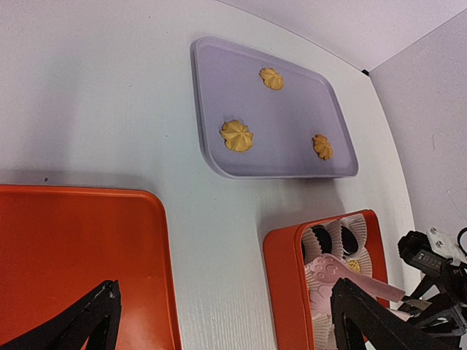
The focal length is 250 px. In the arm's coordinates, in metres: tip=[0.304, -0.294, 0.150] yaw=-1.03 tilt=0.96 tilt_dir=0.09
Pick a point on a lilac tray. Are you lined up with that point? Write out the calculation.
Lilac tray: pixel (292, 109)
Going straight down, the gripper lands at: (146, 278)
Error right in the image: about 0.202 m
Error up in the image: about 0.253 m
Image right, in the arm's axes = (cos(yaw), sin(yaw)) = (cos(-1.03), sin(-1.03)) = (0.515, -0.857)
Image up, in the arm's axes = (-sin(yaw), cos(yaw)) = (0.857, 0.515)
Move = error right * image right + error up * image up = 0.202 * (0.515, -0.857) + 0.253 * (0.857, 0.515) = (0.321, -0.043) m
Goal = tip + move = (0.304, -0.294) + (0.321, -0.043) = (0.625, -0.337) m
Length of the move = sqrt(0.321^2 + (-0.043)^2) = 0.324 m
Lined up (within 0.02 m)? 0.324 >= 0.02, so no
